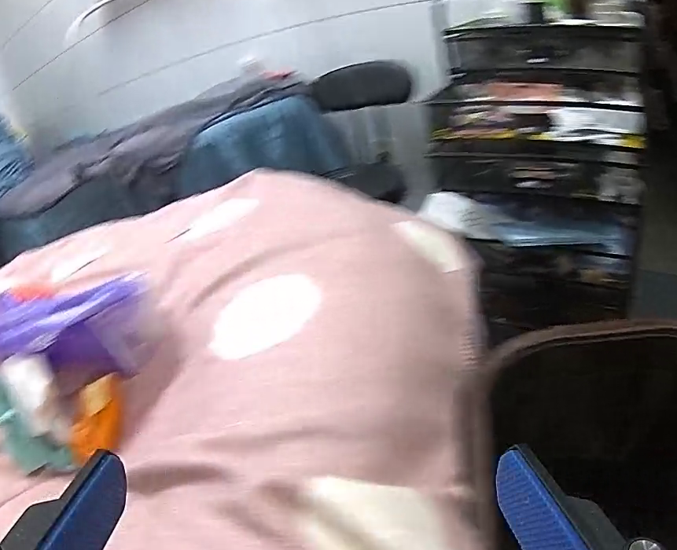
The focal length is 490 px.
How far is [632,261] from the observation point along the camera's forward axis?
26.51 inches

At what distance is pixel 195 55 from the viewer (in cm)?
165.2

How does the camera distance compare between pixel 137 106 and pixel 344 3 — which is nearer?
pixel 344 3

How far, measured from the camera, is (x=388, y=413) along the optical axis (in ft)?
0.77

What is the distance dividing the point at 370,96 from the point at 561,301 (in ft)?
2.66

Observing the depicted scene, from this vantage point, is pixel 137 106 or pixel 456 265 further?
pixel 137 106

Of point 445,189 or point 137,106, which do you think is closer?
point 445,189

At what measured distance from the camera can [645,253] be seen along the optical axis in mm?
1516

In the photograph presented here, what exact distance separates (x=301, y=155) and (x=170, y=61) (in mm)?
886

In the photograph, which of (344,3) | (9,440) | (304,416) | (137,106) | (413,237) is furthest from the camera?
(137,106)

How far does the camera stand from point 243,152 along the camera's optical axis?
1.12 meters

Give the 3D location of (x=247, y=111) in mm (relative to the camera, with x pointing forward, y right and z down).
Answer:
(1155, -223, -415)

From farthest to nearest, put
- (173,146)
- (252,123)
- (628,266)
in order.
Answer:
(252,123), (173,146), (628,266)

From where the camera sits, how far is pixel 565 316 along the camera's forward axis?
0.75 metres

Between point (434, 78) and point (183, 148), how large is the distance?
0.72 metres

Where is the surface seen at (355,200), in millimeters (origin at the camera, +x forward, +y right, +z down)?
(457, 16, -71)

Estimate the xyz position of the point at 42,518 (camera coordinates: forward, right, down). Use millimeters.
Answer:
(73, -58, 47)

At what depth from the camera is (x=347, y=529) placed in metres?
0.16

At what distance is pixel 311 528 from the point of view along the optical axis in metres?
0.16

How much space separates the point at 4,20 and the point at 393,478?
3.24m

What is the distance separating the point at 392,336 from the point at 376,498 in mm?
121

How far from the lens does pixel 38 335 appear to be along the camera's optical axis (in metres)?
0.27

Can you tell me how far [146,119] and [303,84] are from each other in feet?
1.55
